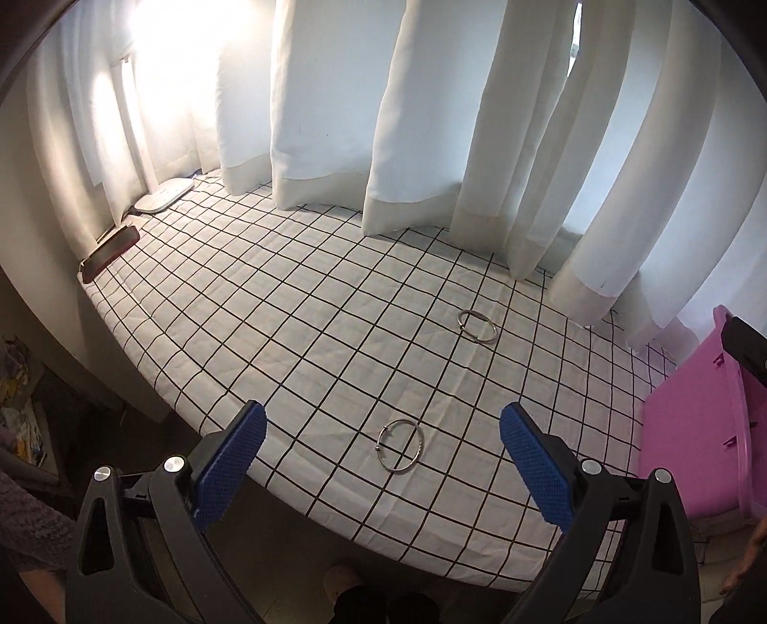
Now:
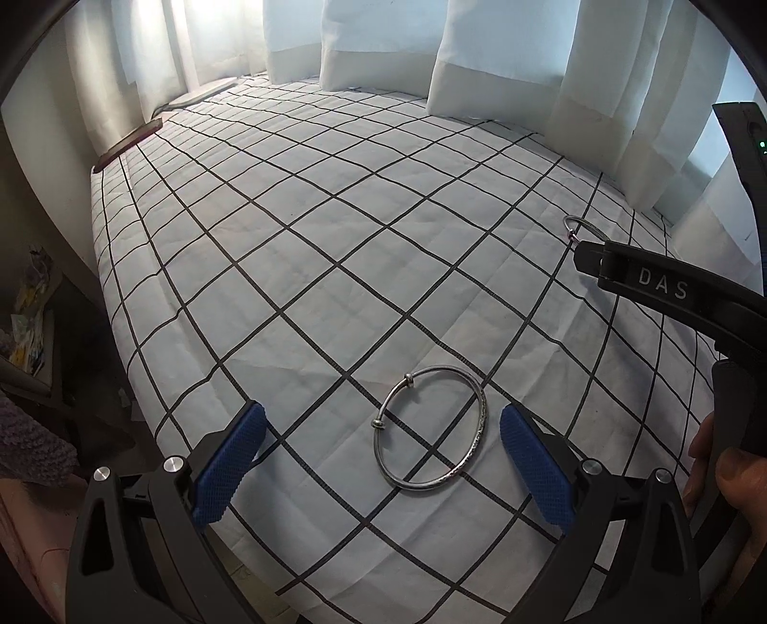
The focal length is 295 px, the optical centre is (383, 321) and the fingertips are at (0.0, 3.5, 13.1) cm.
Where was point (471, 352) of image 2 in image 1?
[410, 410]
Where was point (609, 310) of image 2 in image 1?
[485, 368]
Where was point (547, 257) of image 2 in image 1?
[445, 348]
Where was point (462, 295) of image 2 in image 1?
[401, 383]
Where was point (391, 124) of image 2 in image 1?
[339, 254]
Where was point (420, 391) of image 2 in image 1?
[391, 430]
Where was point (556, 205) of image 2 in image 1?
[453, 305]
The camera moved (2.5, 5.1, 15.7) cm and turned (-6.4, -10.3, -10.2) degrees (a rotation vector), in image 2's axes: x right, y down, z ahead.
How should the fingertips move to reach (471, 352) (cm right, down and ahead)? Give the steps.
In image 1: (410, 410)
Lens distortion: too large to triangulate
Depth by eye ≈ 12.7 cm
Right of the camera = (x - centre x) * depth / focal length = (471 - 383) * 12.7 / 295 = 3.8 cm
Down from the camera = (y - centre y) * depth / focal length = (352 - 321) * 12.7 / 295 = 1.3 cm
From the fingertips = (right, down, depth) - fingertips = (3.8, 1.3, 12.7) - (0.0, 3.5, 13.1) = (3.8, -2.2, -0.4) cm
Between the fingers? no
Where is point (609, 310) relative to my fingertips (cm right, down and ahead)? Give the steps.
In image 1: (485, 368)
Lens distortion: too large to triangulate
Depth by eye ≈ 14.0 cm
Right of the camera ≈ 13.7 cm
Down from the camera ≈ -0.7 cm
From the fingertips = (right, down, depth) - fingertips = (13.7, -0.7, 14.0) - (0.0, 3.5, 13.1) = (13.7, -4.2, 0.9) cm
Between the fingers? no
